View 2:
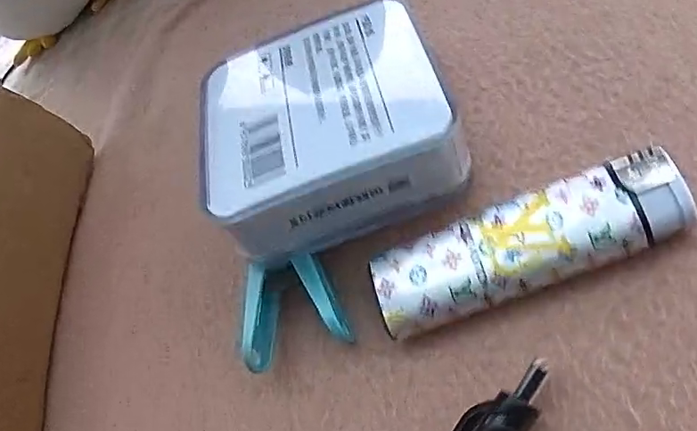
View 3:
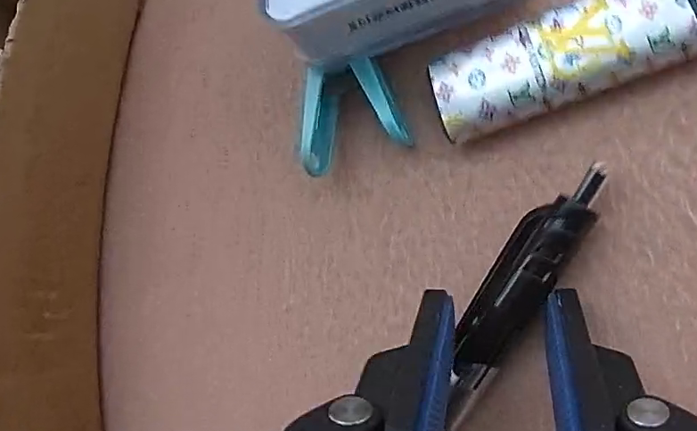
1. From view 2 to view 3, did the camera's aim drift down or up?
down
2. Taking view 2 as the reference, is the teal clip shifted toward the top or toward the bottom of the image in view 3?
toward the top
